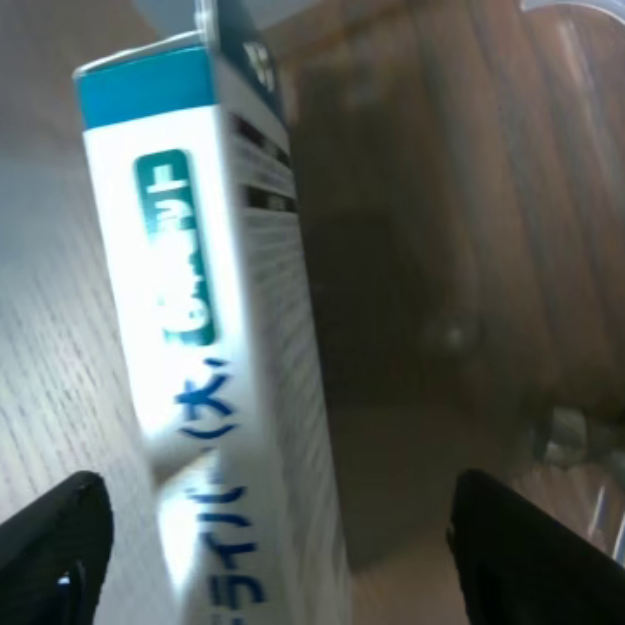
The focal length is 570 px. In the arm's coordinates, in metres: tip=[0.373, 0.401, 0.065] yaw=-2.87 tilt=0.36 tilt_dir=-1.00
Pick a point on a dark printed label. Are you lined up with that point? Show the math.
Dark printed label: at (165, 184)
Going straight down, the gripper lands at: (298, 408)
Offset right in the image ≈ -0.011 m
Offset up in the image ≈ 0.052 m
Image right, in the arm's axes = (cos(yaw), sin(yaw)) = (cos(-2.87), sin(-2.87)) = (-0.963, -0.268)
Image up, in the arm's axes = (-sin(yaw), cos(yaw)) = (0.268, -0.963)
Move = offset right × image right + offset up × image up = -0.011 × (-0.963, -0.268) + 0.052 × (0.268, -0.963) = (0.025, -0.047) m
Goal = tip + move = (0.373, 0.401) + (0.025, -0.047) = (0.398, 0.354) m
Length of the move = √(0.025² + (-0.047)²) = 0.053 m
Lined up (within 0.02 m)? 0.053 ≥ 0.02, so no
